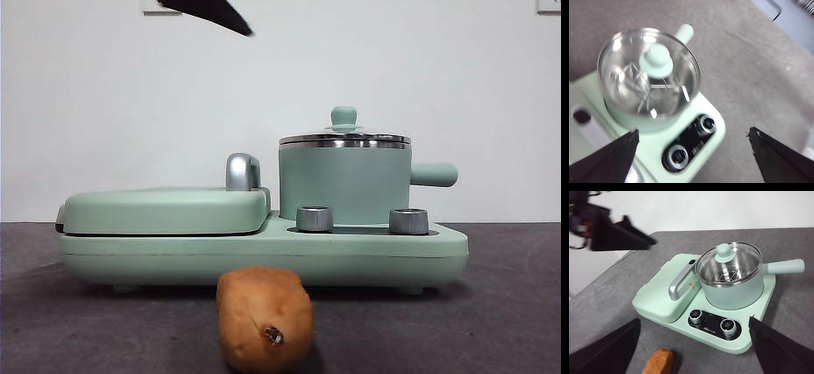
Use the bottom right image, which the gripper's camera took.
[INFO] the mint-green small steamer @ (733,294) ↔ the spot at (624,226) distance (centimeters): 25.5
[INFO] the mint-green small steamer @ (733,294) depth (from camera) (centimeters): 37.6
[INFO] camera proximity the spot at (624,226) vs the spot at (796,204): spot at (624,226)
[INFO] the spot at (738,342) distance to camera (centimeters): 35.3
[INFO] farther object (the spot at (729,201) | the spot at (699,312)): spot at (729,201)
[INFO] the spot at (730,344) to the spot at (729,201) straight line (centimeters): 63.1
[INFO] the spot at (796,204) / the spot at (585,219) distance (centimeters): 67.3
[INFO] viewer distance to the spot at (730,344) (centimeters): 35.5
